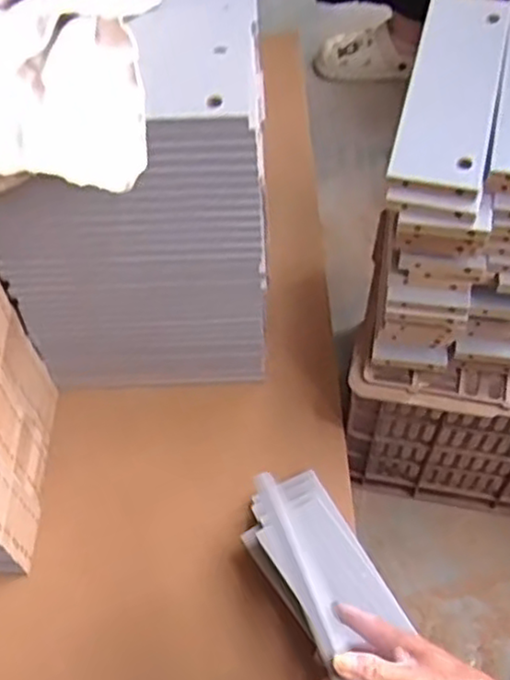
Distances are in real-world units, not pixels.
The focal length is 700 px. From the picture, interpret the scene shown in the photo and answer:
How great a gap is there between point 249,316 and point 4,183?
30.7 cm

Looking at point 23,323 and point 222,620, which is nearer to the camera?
point 222,620

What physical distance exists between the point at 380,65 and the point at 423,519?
0.853 meters

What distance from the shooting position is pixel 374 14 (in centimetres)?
138.8

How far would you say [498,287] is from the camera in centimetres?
70.1

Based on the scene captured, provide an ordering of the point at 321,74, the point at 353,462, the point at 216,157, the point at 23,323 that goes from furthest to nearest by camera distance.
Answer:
the point at 321,74
the point at 353,462
the point at 23,323
the point at 216,157

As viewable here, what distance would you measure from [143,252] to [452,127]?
12.32 inches

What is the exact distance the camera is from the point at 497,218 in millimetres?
674

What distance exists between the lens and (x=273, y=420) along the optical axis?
880mm

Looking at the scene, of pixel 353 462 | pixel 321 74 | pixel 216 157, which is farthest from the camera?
pixel 321 74

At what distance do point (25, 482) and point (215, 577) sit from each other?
24.2cm

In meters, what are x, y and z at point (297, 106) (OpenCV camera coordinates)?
(0.065, -0.328, 1.136)

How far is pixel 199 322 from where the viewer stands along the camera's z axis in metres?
0.833

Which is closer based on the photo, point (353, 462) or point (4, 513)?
point (4, 513)

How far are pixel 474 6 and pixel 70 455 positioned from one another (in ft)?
2.102

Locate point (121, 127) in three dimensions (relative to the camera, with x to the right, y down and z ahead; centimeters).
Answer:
(-10.7, -16.4, 62.5)

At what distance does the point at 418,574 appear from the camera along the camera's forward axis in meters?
0.889

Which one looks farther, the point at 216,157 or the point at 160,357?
the point at 160,357

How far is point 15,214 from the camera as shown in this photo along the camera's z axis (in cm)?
69.1

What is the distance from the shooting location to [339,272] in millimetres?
1192

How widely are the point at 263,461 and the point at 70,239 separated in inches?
12.94

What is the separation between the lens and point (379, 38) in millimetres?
1384

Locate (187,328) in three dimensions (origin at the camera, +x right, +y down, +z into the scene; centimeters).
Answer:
(-7.8, -0.7, 84.0)
